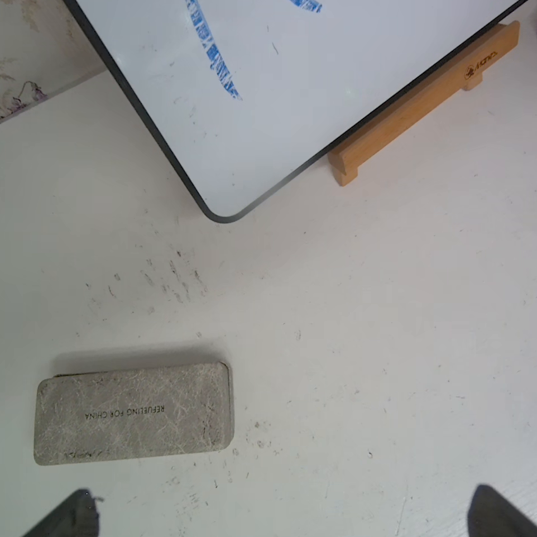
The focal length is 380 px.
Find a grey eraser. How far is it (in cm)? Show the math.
Location: (133, 412)
Opposite edges: (34, 421), (233, 405)
Size in pixels = √((233 − 34)² + (421 − 405)²) = 200 px
Physical size ≈ 16.6 cm
Depth = focal length × physical size ÷ size in pixels = 380 × 16.6 ÷ 200 = 31.5 cm
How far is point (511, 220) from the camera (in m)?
0.344
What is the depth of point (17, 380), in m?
0.354
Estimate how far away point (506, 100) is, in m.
0.370
